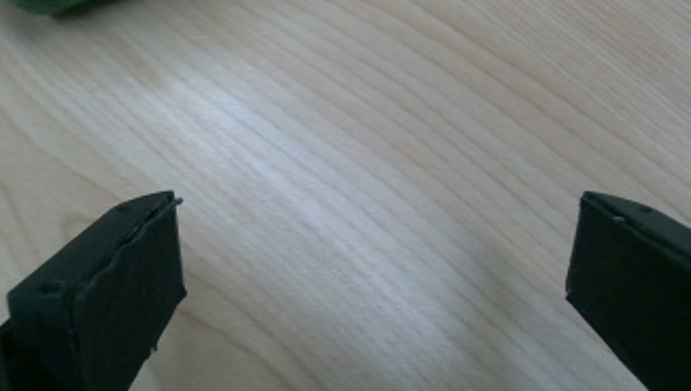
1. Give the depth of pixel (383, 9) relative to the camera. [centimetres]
About 14.5 cm from the camera.
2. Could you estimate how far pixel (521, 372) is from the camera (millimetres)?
Approximately 115 mm.
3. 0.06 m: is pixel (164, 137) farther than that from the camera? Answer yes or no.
yes
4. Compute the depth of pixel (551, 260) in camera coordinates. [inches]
The depth is 4.9 in.
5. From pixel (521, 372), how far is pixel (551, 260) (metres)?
Roughly 0.030 m in a straight line.
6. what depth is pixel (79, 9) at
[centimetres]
That's 13.6 cm.
